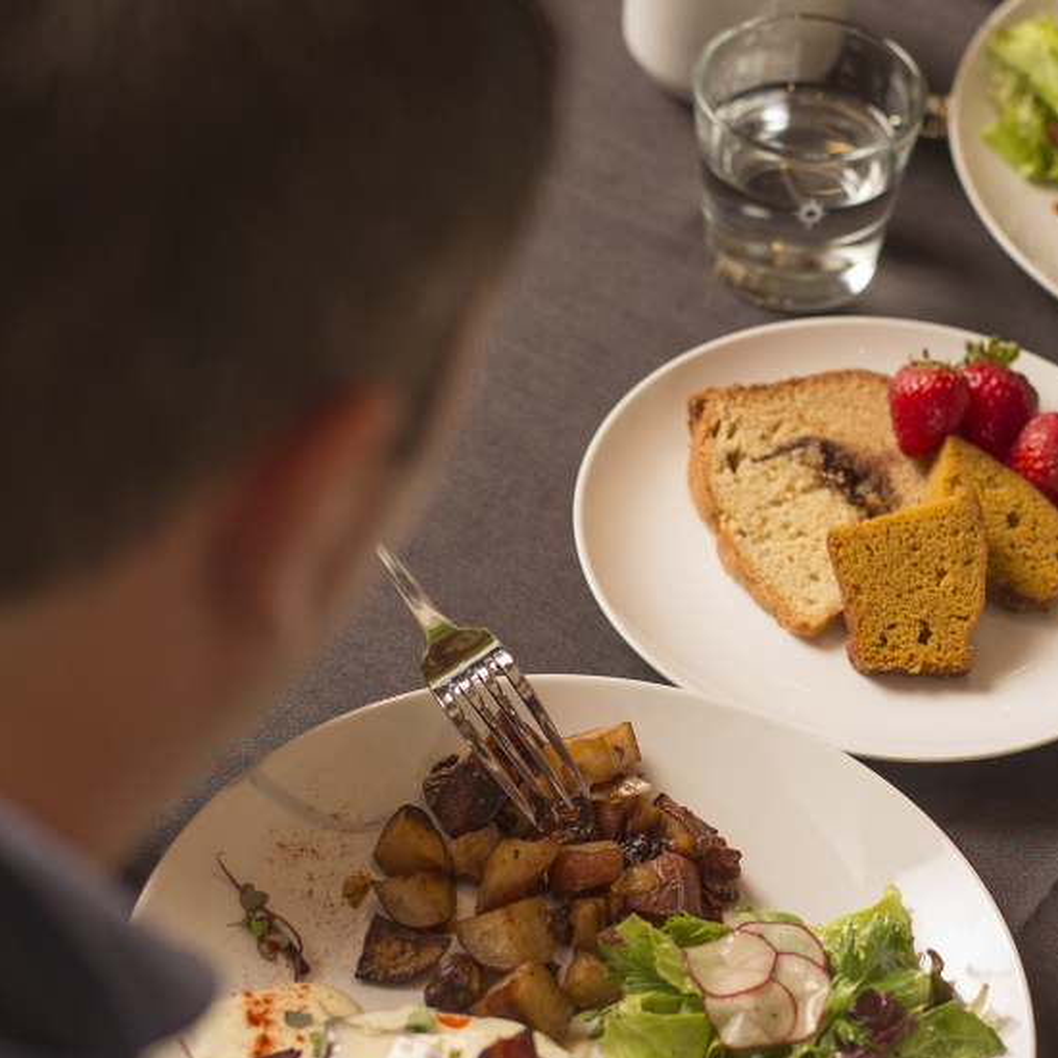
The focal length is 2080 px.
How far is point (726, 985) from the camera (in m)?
0.49
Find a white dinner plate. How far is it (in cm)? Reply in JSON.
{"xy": [815, 669], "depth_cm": 60.3}
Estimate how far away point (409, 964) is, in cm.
50.9
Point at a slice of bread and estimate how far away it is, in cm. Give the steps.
Location: (795, 482)
Opposite edges: (767, 609), (820, 375)
Size in the image = sqrt((820 - 767)^2 + (609 - 375)^2) = 240 px
True size ≈ 7.4 cm
Depth = focal length * true size / size in the image = 2080 * 7.4 / 240 = 64.1 cm
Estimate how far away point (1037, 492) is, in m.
0.64
